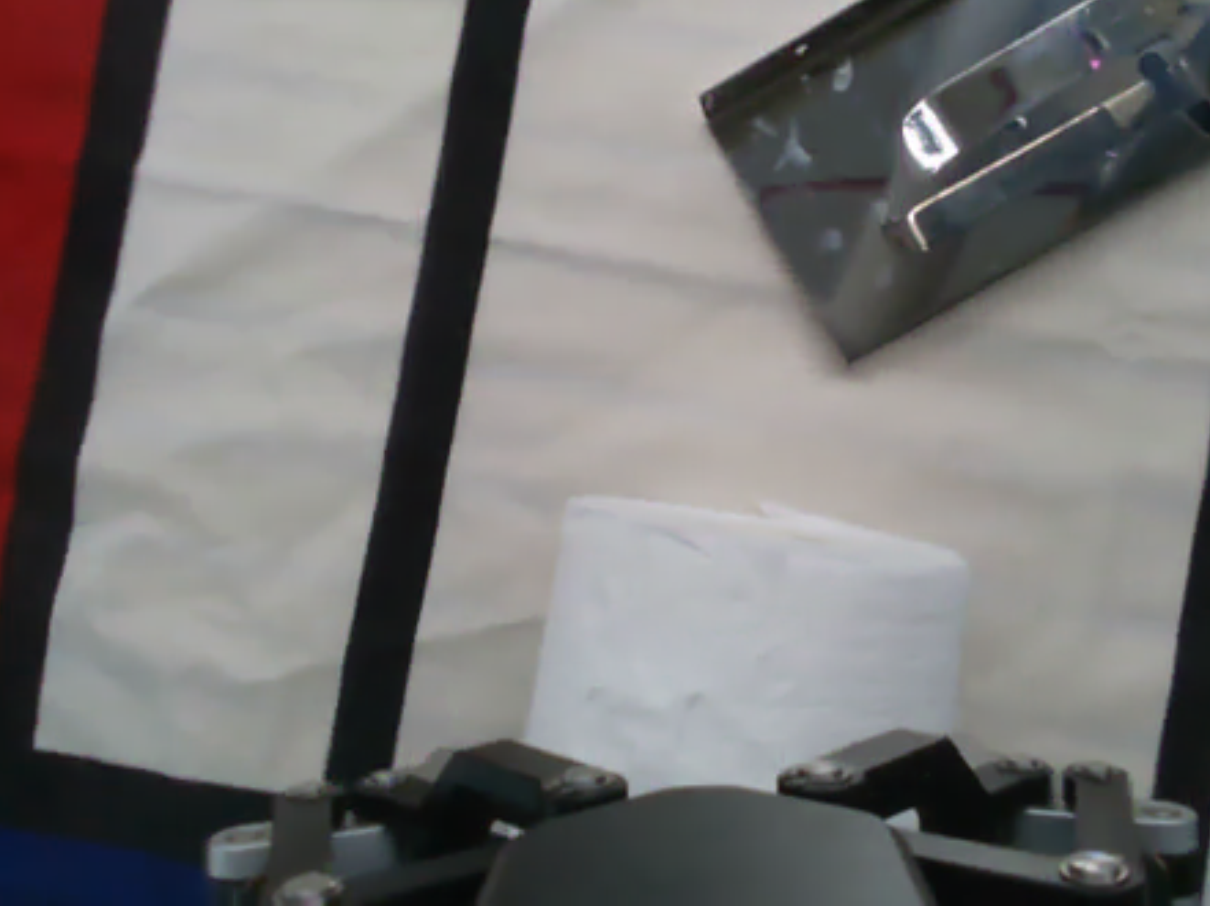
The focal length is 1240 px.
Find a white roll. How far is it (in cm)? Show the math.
Location: (750, 632)
Edges: (544, 640), (957, 666)
Size in pixels = sqrt((957 - 544)**2 + (666 - 640)**2) = 414 px
Real size ~ 11.0 cm
Depth = focal length * real size / size in pixels = 1240 * 11.0 / 414 = 32.9 cm
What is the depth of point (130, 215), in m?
0.415
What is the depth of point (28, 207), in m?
0.414
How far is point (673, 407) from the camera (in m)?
0.411
